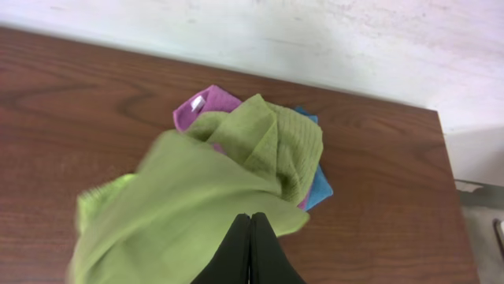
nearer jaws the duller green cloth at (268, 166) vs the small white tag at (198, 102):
the duller green cloth
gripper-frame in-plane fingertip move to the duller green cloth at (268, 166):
right 2.1 cm, then down 7.5 cm
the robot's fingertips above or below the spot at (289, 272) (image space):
above
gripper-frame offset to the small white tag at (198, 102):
left 7.4 cm, then down 3.0 cm, then forward 28.2 cm
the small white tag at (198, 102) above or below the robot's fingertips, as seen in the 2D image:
above
